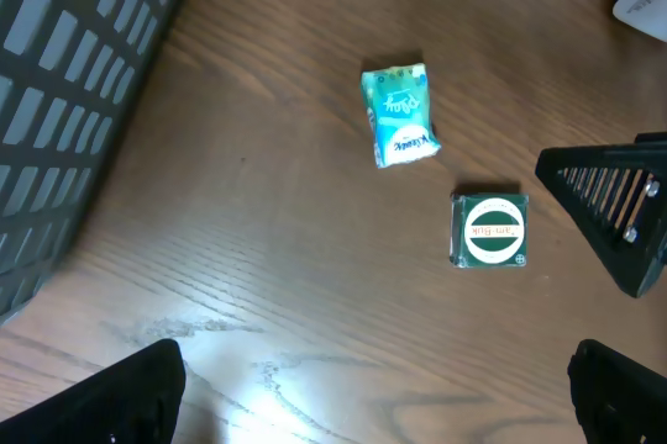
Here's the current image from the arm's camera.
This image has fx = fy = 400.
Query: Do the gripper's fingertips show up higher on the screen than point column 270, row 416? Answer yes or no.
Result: Yes.
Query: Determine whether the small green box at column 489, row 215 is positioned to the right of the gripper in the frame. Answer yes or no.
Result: Yes.
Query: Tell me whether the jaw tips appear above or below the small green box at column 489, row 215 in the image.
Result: Below.
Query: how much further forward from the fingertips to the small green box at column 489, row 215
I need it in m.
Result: 0.24 m.
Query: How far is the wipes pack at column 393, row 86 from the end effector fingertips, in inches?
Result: 10 in.
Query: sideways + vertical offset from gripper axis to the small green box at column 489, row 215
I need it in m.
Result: Right by 0.10 m, down by 0.07 m.
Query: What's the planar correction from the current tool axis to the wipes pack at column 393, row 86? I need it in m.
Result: Right by 0.02 m, up by 0.03 m.
